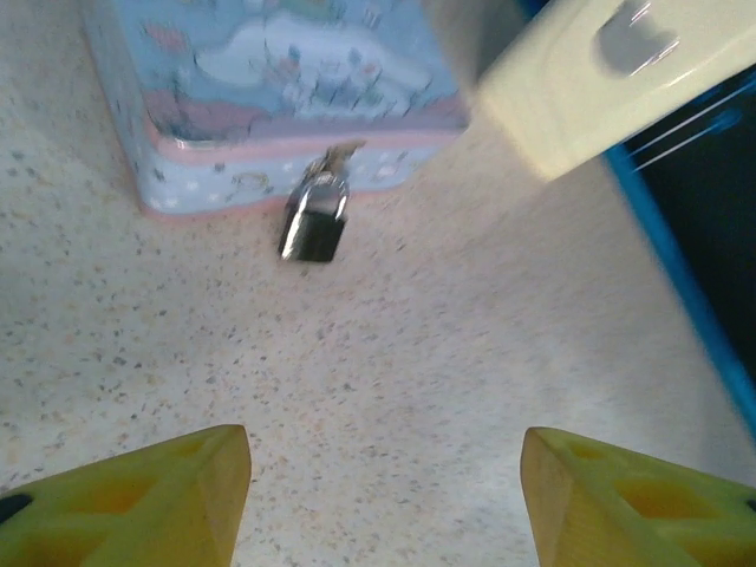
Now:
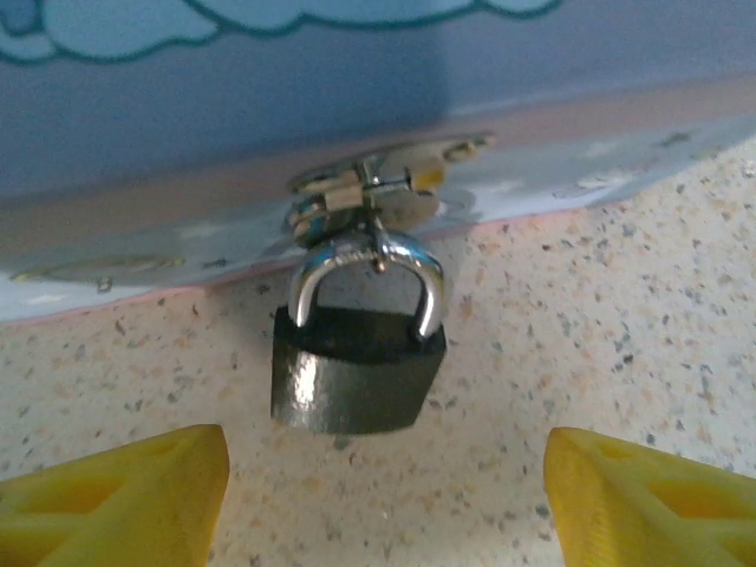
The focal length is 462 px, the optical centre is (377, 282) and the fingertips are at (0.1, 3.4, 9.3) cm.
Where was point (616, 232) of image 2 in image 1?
[392, 201]
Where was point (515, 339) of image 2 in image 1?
[362, 236]
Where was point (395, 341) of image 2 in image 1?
[328, 219]
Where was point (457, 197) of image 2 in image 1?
[348, 169]
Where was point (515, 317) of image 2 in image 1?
[361, 228]
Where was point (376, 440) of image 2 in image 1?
[318, 270]
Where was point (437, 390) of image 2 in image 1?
[337, 254]
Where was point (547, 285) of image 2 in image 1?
[371, 218]
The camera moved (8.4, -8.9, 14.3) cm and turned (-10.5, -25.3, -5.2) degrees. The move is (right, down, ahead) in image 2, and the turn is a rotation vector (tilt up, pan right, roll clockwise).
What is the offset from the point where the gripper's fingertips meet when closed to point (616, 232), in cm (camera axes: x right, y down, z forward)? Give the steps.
Match in image 1: (392, 201)
Lens distortion: small
Corrected for the turn = (392, 201) rotated by (10.5, 25.3, 5.2) degrees = (636, 104)
Shift in y = 104 - 232 = -128 px
Pixels from centre = 104 - 282 = -178 px
Depth = (focal length * move down - pixels from centre * move ahead) / shift = (462 * (-8.9) - (-178) * 14.3) / (-128) = (-4111.8 - (-2545.4)) / (-128) = -1566.4 / (-128) = 12.2 cm
Right of the camera = (x - centre x) * depth / focal length = (616 - 377) * 12.2 / 462 = 6.3 cm
Down from the camera = (y - centre y) * depth / focal length = (232 - 282) * 12.2 / 462 = -1.3 cm
From the fingertips = (right, down, depth) - fingertips = (6.3, -1.3, 12.2) - (0.1, 3.4, 9.3) = (6.2, -4.7, 2.9) cm
Between the fingers? no
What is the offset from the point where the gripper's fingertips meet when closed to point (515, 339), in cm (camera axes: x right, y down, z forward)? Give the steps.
Match in image 1: (362, 236)
Lens distortion: small
Corrected for the turn = (362, 236) rotated by (10.5, 25.3, 5.2) degrees = (591, 147)
Shift in y = 147 - 339 = -192 px
Pixels from centre = 147 - 282 = -135 px
Depth = (focal length * move down - pixels from centre * move ahead) / shift = (462 * (-8.9) - (-135) * 14.3) / (-192) = (-4111.8 - (-1930.5)) / (-192) = -2181.3 / (-192) = 11.4 cm
Right of the camera = (x - centre x) * depth / focal length = (515 - 377) * 11.4 / 462 = 3.4 cm
Down from the camera = (y - centre y) * depth / focal length = (339 - 282) * 11.4 / 462 = 1.4 cm
From the fingertips = (right, down, depth) - fingertips = (3.4, 1.4, 11.4) - (0.1, 3.4, 9.3) = (3.3, -2.0, 2.1) cm
Between the fingers? no
